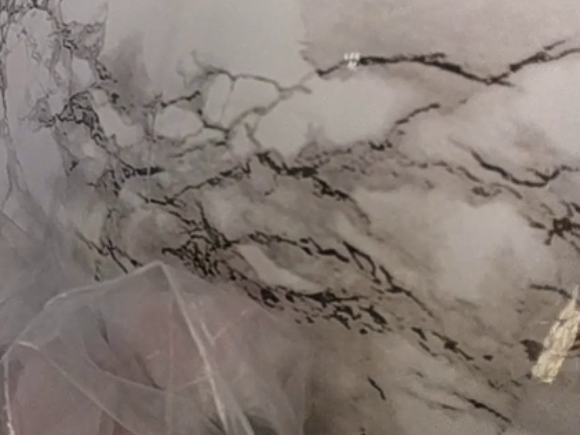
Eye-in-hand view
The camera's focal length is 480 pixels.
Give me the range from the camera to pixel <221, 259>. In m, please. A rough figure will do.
0.11 m

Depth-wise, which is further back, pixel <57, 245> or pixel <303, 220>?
pixel <57, 245>

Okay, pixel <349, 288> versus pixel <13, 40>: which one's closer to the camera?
pixel <349, 288>

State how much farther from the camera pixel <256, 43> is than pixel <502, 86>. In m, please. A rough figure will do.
0.03 m

